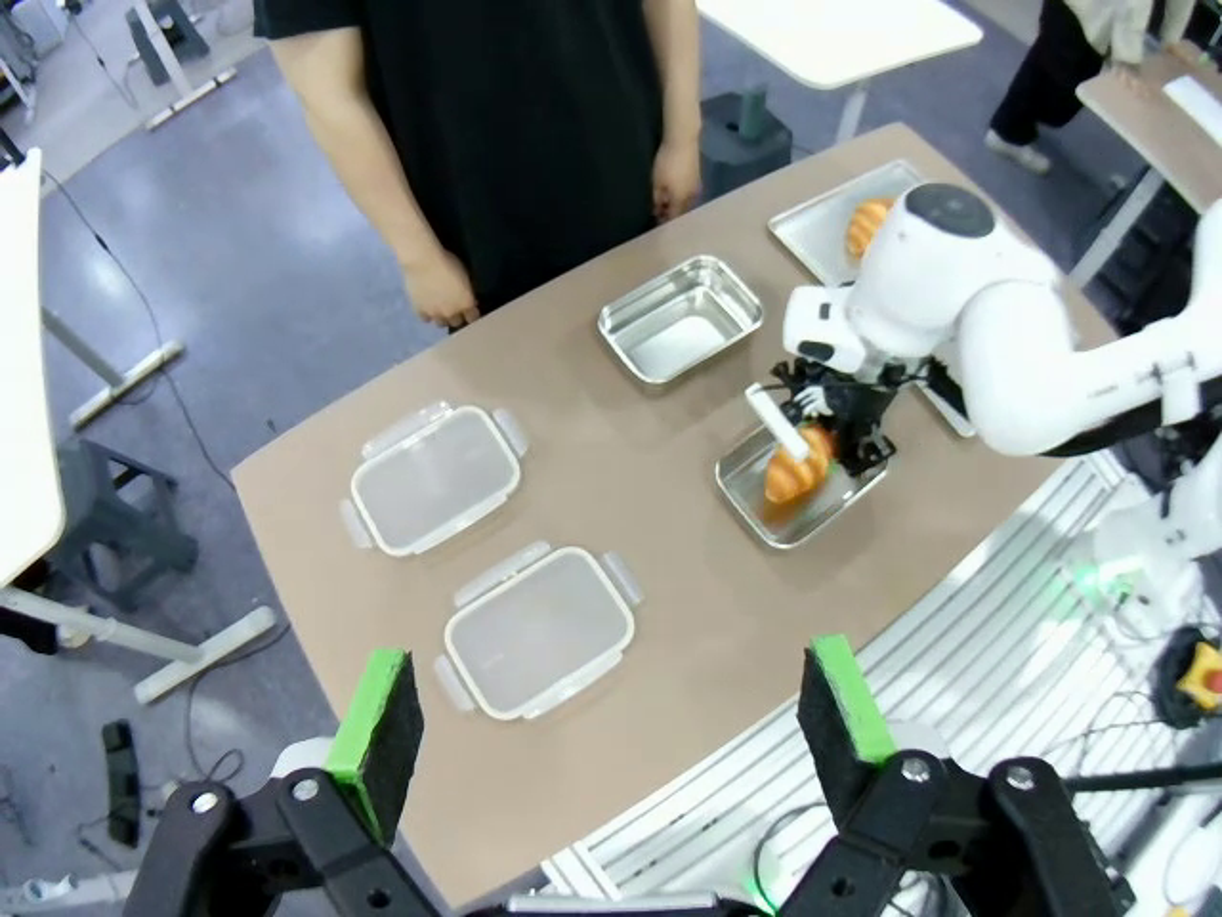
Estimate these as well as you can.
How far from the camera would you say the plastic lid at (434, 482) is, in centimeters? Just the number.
79.0
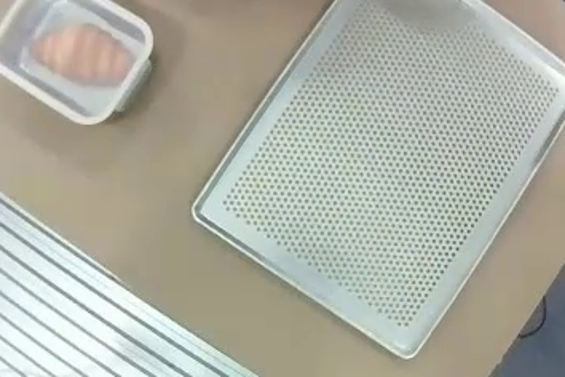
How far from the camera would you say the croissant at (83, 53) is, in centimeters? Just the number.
61.0
